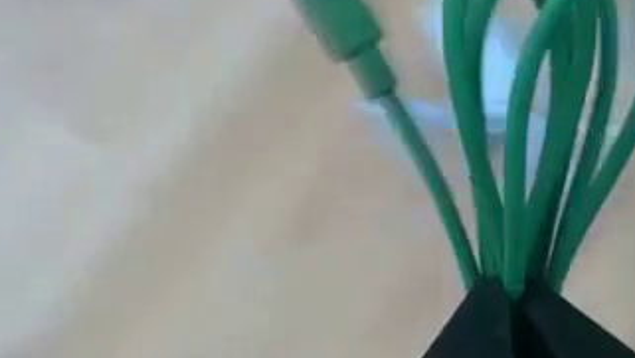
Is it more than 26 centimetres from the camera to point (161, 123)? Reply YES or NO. YES
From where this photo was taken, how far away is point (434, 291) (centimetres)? About 26.3 centimetres.
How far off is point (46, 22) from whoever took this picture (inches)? I'd estimate 16.3 inches.
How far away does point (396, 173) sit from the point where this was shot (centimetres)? The camera is 29.0 centimetres from point (396, 173).
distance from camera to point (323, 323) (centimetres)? Looks like 27.6 centimetres.
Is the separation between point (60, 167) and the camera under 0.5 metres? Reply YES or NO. YES
